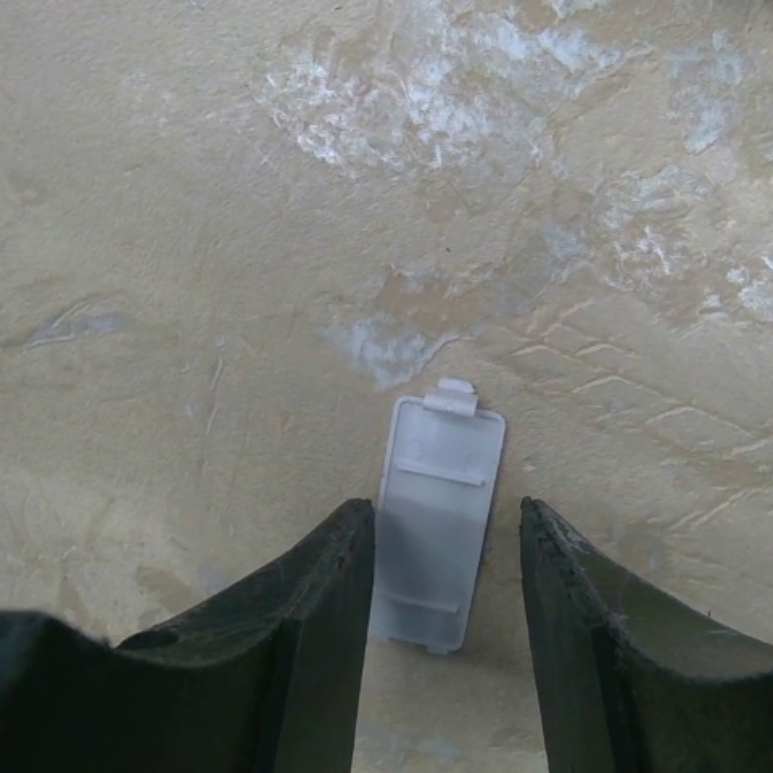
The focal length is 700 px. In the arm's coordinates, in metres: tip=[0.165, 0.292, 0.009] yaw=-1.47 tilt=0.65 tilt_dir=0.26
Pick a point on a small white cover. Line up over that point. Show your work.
Small white cover: at (445, 443)
Going straight down, the gripper lands at: (448, 514)
Gap right in the image ≈ -0.001 m
Gap up in the image ≈ 0.015 m
Image right, in the arm's axes = (cos(yaw), sin(yaw)) = (cos(-1.47), sin(-1.47)) = (0.101, -0.995)
Image up, in the arm's axes = (-sin(yaw), cos(yaw)) = (0.995, 0.101)
Move = gap right × image right + gap up × image up = -0.001 × (0.101, -0.995) + 0.015 × (0.995, 0.101) = (0.015, 0.003) m
Goal = tip + move = (0.165, 0.292) + (0.015, 0.003) = (0.180, 0.295) m
Length of the move = √(0.015² + 0.003²) = 0.015 m
Lined up before the move (within 0.02 m)? 0.015 < 0.02, so yes
